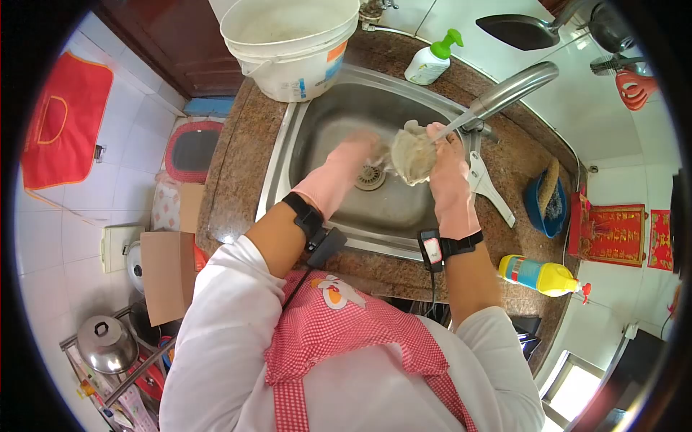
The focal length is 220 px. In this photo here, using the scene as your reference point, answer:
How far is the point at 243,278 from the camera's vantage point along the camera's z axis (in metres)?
0.200

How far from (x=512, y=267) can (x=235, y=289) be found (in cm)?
55.1

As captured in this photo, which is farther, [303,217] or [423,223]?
[423,223]

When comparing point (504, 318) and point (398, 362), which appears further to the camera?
point (504, 318)

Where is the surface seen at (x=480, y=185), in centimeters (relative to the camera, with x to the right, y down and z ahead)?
(30.0, -9.4, 44.7)

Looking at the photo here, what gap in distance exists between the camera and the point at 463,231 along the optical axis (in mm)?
297

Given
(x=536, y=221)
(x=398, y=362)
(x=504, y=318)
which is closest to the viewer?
(x=398, y=362)

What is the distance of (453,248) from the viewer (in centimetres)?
31.3

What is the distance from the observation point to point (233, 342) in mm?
144

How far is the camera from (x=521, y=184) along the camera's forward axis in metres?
0.482

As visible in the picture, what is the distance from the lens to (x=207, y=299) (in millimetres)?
175

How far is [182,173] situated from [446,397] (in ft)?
5.359

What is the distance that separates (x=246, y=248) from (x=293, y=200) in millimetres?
97

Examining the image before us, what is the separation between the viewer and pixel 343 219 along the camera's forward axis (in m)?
0.620

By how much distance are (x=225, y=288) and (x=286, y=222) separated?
119 millimetres

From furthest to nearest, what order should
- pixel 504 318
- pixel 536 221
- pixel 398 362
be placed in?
pixel 536 221
pixel 504 318
pixel 398 362

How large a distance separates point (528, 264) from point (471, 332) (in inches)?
10.54

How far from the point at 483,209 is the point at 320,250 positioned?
399 millimetres

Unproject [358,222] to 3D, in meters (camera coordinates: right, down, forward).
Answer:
(0.018, -0.008, 0.612)

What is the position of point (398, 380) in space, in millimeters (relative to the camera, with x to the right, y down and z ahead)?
(40, 133, 152)

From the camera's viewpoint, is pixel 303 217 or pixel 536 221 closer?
pixel 303 217

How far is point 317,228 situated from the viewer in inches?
12.03

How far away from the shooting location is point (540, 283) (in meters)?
0.324
